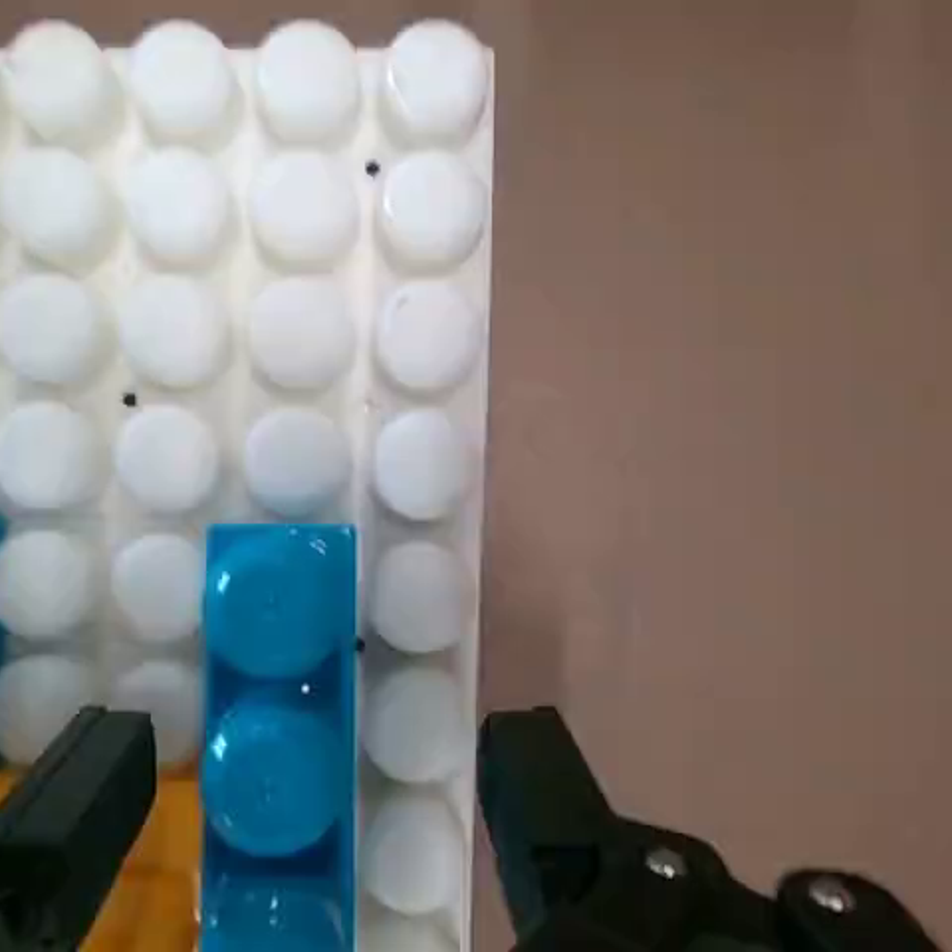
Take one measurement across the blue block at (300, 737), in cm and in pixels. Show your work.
Real span ≈ 2.8 cm
Opposite edges: (205, 736), (356, 739)
Apparent span = √((356 - 205)² + (739 - 736)²) = 151 px
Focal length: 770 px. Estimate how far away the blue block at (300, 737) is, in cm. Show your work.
Distance = focal length × real span / apparent span = 770 × 2.8 / 151 = 14.3 cm
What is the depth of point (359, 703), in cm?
19.2
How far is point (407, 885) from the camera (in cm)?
18.4
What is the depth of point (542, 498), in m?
0.22
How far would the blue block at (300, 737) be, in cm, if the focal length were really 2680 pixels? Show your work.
Distance = focal length × real span / apparent span = 2680 × 2.8 / 151 = 49.7 cm
